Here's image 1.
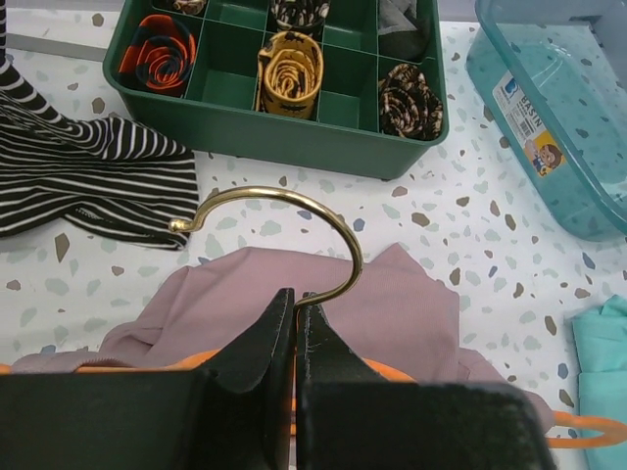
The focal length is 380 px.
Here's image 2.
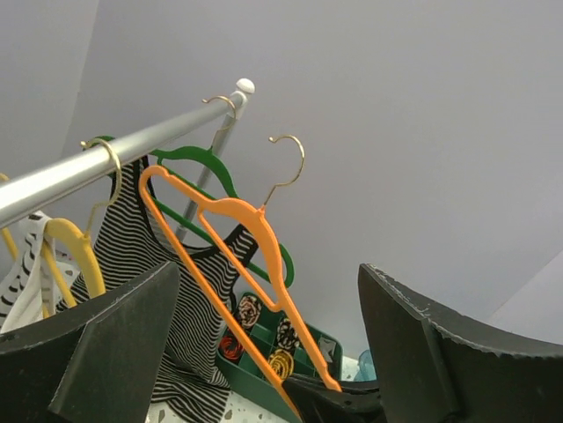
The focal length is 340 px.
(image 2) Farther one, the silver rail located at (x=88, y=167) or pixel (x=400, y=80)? Pixel (x=400, y=80)
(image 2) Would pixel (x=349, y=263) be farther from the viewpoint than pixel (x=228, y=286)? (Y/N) Y
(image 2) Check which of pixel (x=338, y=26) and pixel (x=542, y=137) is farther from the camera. Pixel (x=542, y=137)
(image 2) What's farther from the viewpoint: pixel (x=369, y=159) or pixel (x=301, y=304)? Pixel (x=301, y=304)
